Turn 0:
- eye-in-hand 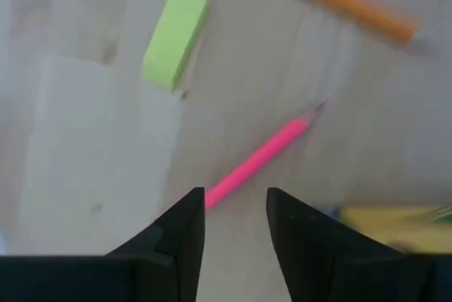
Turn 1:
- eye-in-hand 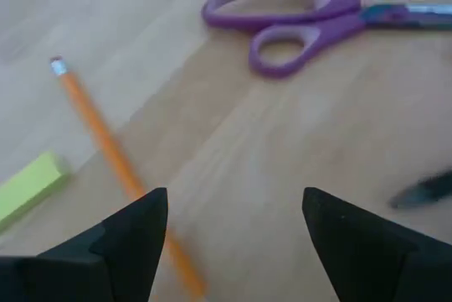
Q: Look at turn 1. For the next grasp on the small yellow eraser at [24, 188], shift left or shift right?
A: Going by the photo, left.
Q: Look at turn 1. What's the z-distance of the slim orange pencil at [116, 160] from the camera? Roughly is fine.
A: Roughly 15 cm.
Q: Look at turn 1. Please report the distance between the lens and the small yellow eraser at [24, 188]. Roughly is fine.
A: The camera is 15 cm from the small yellow eraser at [24, 188].
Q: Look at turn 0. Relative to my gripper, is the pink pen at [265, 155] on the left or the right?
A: Right, that's it.
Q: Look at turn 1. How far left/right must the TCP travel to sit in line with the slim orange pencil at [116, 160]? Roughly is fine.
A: About 6 cm to the left, I think.
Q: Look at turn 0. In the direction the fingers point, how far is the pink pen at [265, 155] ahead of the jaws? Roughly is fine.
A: 3 cm along the approach axis.
